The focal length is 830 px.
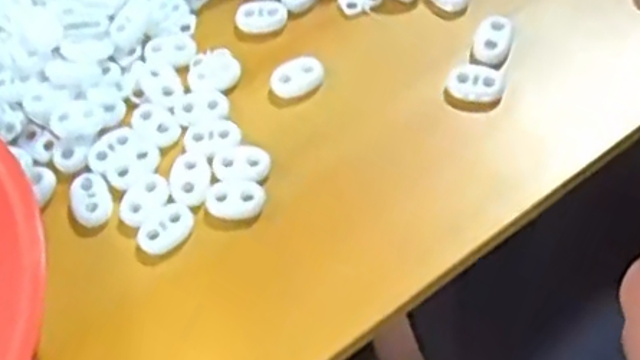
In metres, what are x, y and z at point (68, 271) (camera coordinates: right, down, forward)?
(-0.095, 0.034, 0.312)

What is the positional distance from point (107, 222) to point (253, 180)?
0.059m

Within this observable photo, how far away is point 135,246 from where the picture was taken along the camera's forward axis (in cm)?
31.0

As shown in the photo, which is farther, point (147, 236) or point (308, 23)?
point (308, 23)

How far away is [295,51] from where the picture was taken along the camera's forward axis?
1.165ft

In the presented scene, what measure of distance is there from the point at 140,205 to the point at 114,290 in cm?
3.4

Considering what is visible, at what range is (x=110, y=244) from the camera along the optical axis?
31.5 cm

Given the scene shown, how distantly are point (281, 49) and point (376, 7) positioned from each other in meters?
0.045

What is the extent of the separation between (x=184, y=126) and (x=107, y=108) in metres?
0.033

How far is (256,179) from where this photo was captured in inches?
12.47

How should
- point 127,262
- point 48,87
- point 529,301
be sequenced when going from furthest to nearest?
point 529,301
point 48,87
point 127,262

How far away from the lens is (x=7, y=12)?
35.3 cm

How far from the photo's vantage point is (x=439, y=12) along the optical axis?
0.353 meters

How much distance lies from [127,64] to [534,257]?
0.243m

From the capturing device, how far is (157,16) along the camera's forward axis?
14.13 inches

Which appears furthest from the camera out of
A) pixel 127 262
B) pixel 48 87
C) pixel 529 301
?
pixel 529 301

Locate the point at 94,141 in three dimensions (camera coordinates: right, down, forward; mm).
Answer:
(-92, -15, 335)

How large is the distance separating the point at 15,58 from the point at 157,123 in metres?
0.069

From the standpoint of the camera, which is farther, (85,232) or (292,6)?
(292,6)

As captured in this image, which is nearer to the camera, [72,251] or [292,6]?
[72,251]

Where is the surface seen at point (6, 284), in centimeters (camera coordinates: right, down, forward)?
(-11.6, 3.8, 30.5)

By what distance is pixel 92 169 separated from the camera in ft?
1.080

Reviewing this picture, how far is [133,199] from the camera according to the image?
0.319 m
